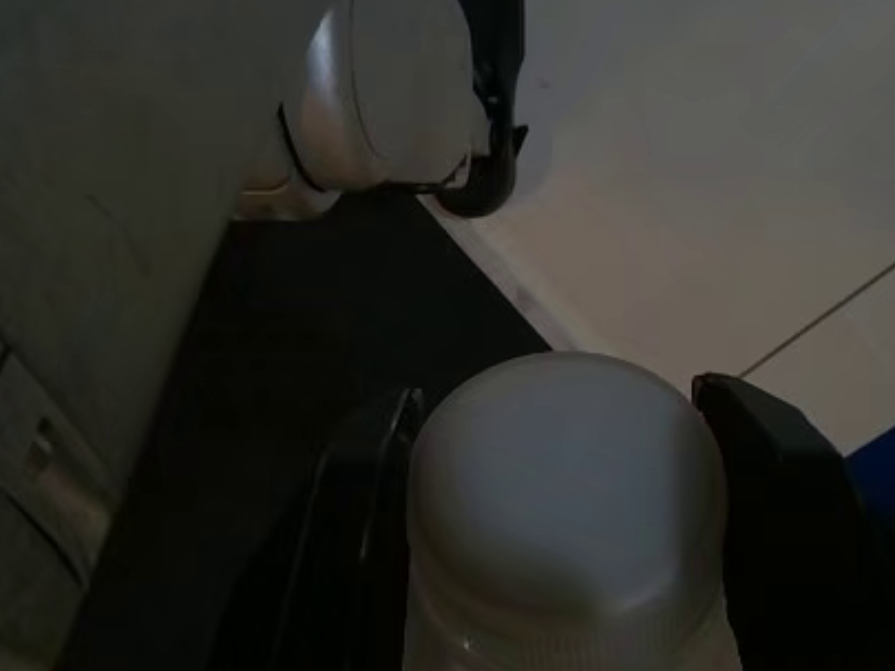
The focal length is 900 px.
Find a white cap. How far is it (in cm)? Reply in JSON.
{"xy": [566, 486], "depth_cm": 9.4}
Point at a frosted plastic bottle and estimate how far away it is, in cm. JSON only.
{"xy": [566, 652], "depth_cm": 8.9}
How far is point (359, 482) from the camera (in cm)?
8.6
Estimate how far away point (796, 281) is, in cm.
61.6
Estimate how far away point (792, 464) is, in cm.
8.7
